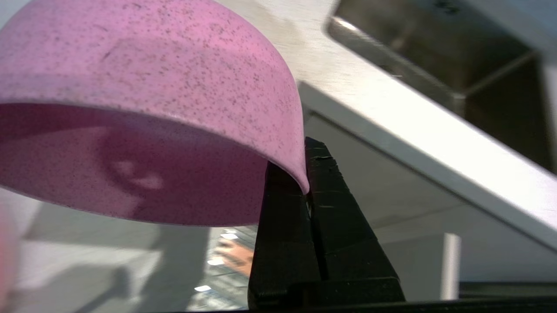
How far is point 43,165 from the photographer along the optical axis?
149 mm

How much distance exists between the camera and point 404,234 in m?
0.639

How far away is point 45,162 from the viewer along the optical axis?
150 millimetres

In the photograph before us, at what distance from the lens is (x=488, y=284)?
716 millimetres

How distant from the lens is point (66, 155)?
0.519ft

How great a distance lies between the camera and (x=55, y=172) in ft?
0.509
